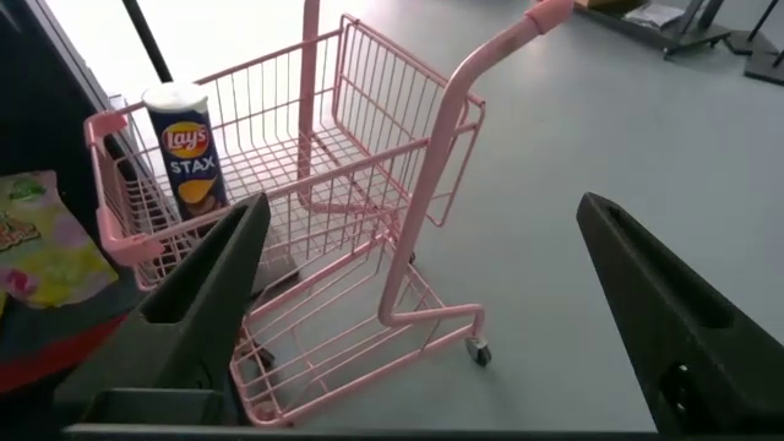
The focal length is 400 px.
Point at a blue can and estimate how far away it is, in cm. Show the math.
Position in the image: (175, 99)
Edges: (162, 156), (212, 139)
Size in the image = √((212 − 162)² + (156 − 139)²) = 53 px
Real size ≈ 6.2 cm
Depth = focal length × real size ÷ size in the image = 400 × 6.2 ÷ 53 = 46.8 cm
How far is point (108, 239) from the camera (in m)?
0.426
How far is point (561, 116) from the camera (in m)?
1.888
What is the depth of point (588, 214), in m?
0.117
